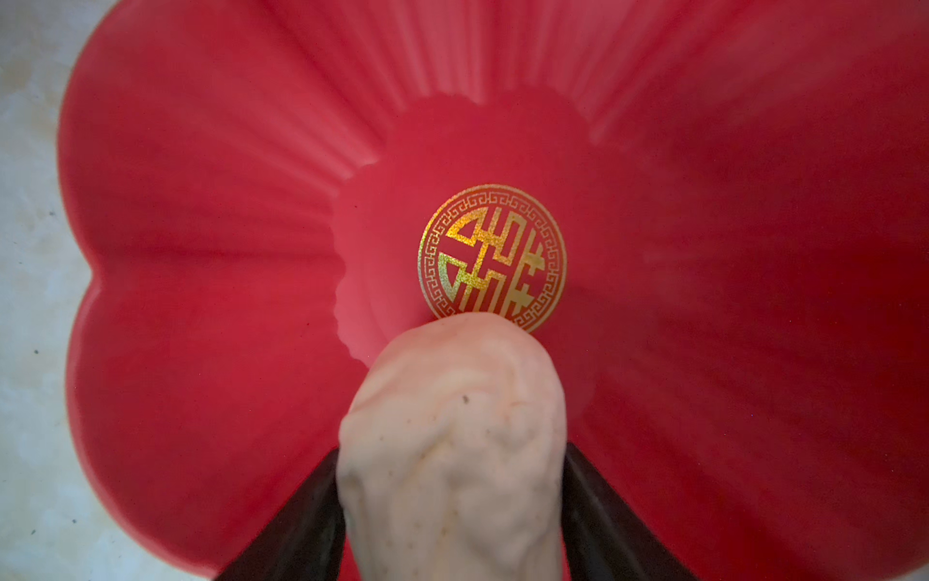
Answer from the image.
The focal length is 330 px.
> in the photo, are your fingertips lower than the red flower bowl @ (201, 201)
yes
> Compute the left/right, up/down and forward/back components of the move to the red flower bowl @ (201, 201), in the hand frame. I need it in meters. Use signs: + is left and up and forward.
(0.09, 0.06, 0.05)
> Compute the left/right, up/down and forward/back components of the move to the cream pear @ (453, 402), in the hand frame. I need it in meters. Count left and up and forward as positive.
(0.00, 0.03, -0.01)
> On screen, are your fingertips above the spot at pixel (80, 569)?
yes
